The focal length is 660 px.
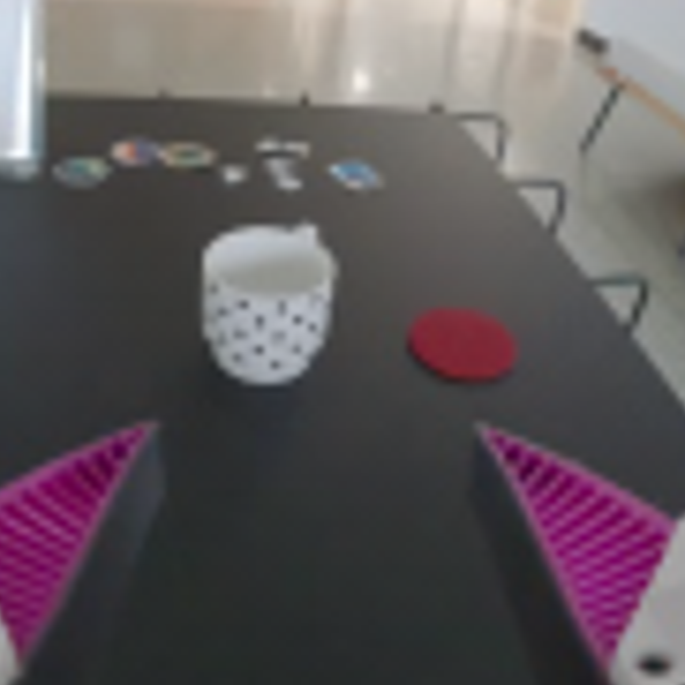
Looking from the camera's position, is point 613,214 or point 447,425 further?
point 613,214

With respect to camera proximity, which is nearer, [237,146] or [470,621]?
[470,621]

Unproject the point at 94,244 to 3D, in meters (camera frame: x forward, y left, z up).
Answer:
(0.573, 0.228, 0.083)

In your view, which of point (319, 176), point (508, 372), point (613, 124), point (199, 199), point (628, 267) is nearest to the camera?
point (508, 372)

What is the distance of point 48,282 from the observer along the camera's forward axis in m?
0.518

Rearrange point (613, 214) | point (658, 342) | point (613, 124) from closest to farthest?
point (658, 342), point (613, 214), point (613, 124)

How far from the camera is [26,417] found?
1.323 feet

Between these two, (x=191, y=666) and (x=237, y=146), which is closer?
(x=191, y=666)

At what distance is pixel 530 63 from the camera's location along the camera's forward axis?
294.8 centimetres

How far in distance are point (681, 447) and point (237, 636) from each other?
34.8 centimetres

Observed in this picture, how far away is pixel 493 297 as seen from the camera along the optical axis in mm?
598

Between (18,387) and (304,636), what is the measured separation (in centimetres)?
25.5

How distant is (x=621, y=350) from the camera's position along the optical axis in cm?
55.4

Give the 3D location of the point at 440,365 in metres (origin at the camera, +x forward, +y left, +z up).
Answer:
(0.507, -0.075, -0.019)

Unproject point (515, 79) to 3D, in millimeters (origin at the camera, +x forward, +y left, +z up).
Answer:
(2661, -778, 1126)

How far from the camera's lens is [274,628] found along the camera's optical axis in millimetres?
322

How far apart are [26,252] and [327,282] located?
29.4 cm

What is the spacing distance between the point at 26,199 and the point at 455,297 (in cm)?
44.1

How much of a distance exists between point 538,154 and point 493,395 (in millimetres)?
1646

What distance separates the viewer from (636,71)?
169.4cm

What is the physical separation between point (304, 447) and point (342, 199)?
36.0 cm

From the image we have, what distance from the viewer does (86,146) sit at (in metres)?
0.723

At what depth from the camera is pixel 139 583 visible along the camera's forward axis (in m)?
0.329
